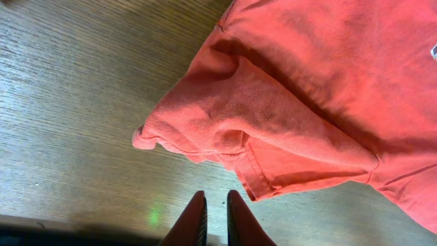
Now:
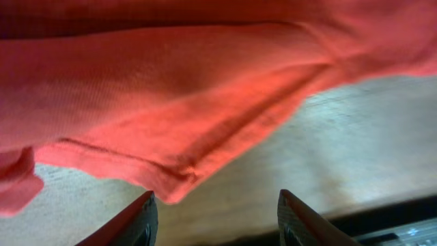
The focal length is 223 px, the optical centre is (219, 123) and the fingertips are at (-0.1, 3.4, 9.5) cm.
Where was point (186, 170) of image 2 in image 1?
[277, 186]
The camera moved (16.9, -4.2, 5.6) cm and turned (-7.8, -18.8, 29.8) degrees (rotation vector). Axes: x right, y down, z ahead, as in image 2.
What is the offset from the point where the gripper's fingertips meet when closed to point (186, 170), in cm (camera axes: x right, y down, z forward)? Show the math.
Match in image 1: (277, 186)
Lens distortion: small
With the camera's turn undone = (277, 186) rotated by (7.8, 18.8, -29.8) degrees = (381, 100)
Parallax in x = 381 - 186 = 195 px
Pixels from centre = 381 - 219 = 162 px
Depth = (focal length * move right - pixels from centre * move ahead) / parallax = (223 * 16.9 - 162 * 5.6) / 195 = (3768.7 - 907.2) / 195 = 2861.5 / 195 = 14.7 cm
Right of the camera = (x - centre x) * depth / focal length = (186 - 219) * 14.7 / 223 = -2.2 cm
Down from the camera = (y - centre y) * depth / focal length = (170 - 123) * 14.7 / 223 = 3.1 cm
Offset = (right, down, depth) - fingertips = (-2.2, 3.1, 14.7) - (-0.1, 3.4, 9.5) = (-2.1, -0.3, 5.2) cm
Between the fingers? no
